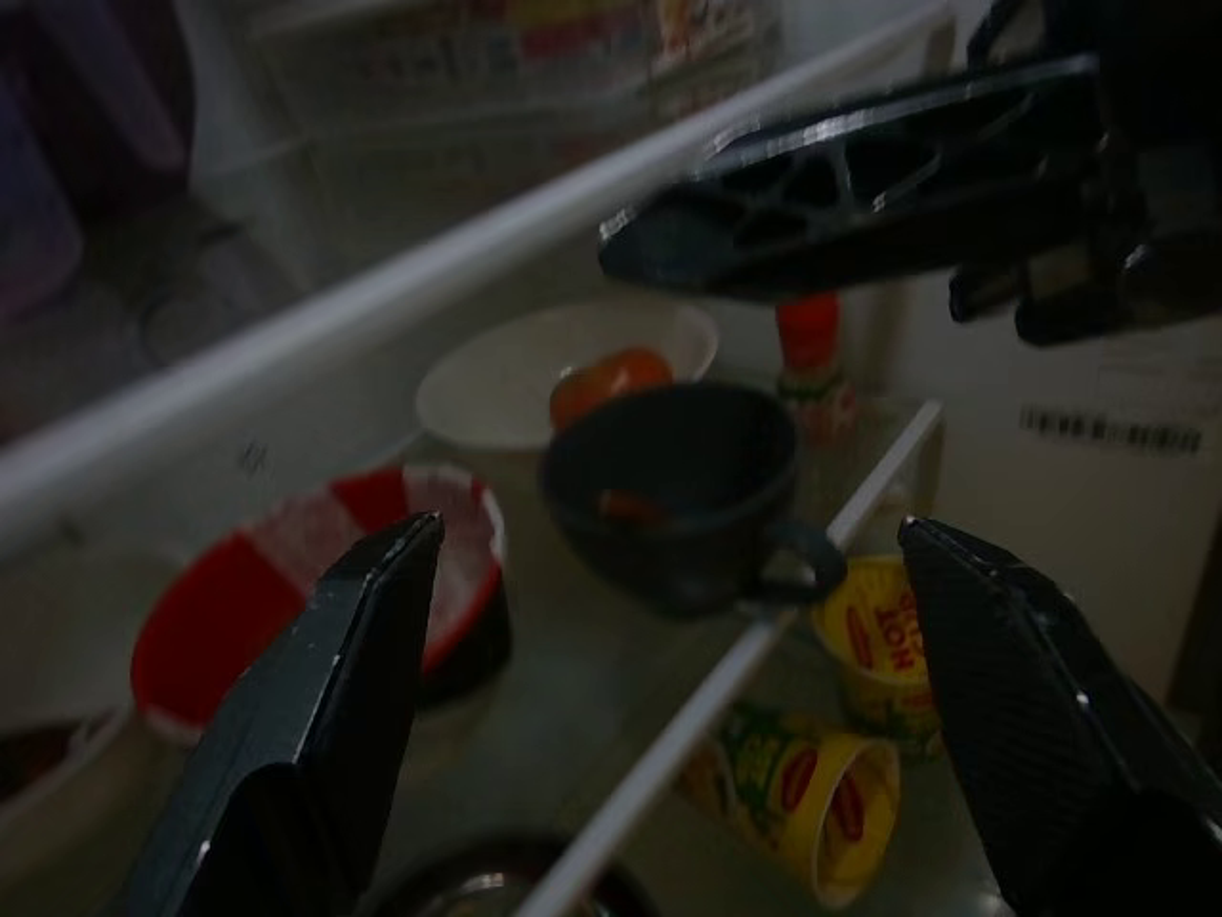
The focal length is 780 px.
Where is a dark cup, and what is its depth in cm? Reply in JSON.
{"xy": [711, 535], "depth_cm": 25.7}
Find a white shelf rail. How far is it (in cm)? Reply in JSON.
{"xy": [652, 774], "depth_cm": 24.8}
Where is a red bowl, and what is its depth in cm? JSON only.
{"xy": [252, 572], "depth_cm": 30.3}
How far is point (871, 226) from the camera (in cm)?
11.1
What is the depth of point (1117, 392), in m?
0.333
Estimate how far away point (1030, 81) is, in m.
0.106
